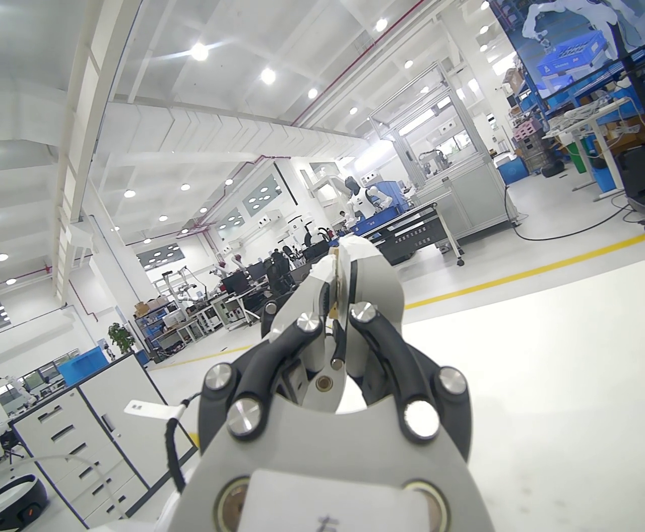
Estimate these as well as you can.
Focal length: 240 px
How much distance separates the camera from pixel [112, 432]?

approx. 147.2 cm

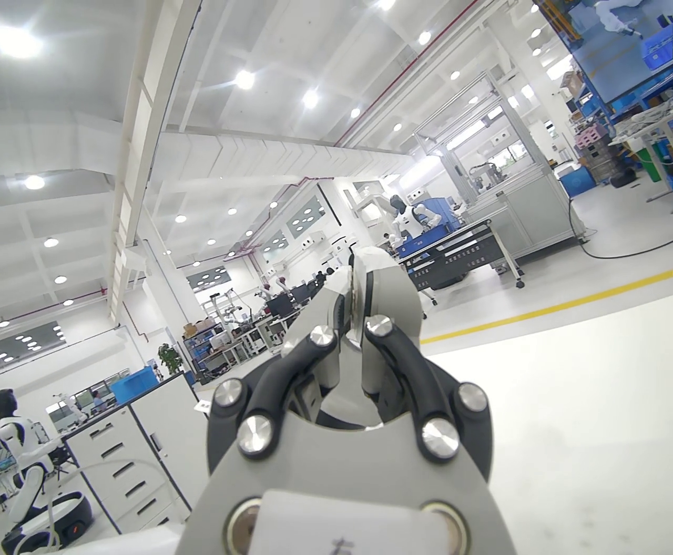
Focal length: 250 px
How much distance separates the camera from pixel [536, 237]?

approx. 255.0 cm

